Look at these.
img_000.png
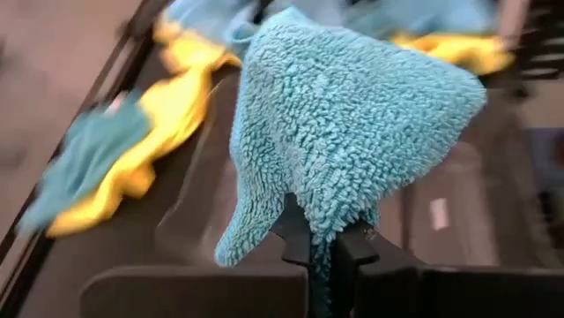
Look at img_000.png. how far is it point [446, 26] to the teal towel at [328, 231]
Approx. 0.487 metres.
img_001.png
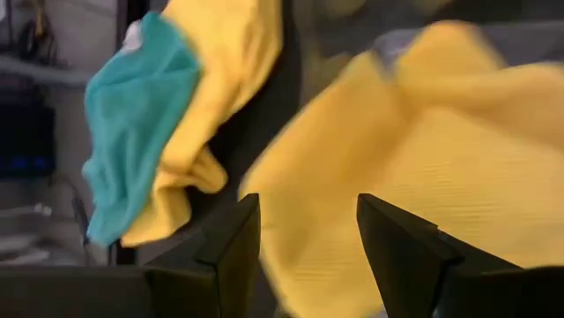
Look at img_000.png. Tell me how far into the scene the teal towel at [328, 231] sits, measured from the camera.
Approx. 0.077 metres.
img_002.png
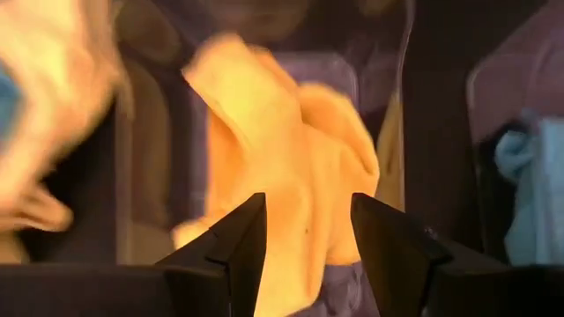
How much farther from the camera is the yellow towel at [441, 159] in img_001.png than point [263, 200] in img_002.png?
0.068 metres.
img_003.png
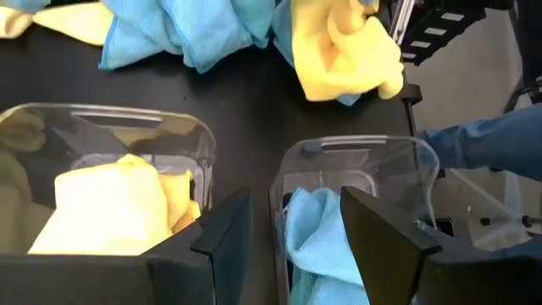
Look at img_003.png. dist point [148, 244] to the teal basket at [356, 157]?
Approx. 0.233 metres.
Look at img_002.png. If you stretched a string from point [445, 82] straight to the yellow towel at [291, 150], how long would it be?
Approx. 0.161 metres.
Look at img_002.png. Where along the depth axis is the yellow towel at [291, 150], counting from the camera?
Approx. 0.181 metres.
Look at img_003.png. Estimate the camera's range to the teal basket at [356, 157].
Approx. 0.322 metres.
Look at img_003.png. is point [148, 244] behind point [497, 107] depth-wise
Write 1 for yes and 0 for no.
0
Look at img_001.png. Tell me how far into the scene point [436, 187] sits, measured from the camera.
Approx. 0.166 metres.
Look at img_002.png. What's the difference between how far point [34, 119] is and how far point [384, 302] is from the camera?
Approx. 0.167 metres.
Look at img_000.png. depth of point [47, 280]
Approx. 0.450 metres.
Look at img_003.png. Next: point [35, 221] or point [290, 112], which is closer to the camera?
Point [35, 221].
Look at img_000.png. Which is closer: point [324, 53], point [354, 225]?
Point [354, 225].
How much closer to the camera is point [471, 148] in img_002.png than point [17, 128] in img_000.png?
1.563 metres.
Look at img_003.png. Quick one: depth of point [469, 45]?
Approx. 1.700 metres.
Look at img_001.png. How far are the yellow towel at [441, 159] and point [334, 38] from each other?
Approx. 0.142 metres.
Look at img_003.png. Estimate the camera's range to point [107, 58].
Approx. 0.328 metres.
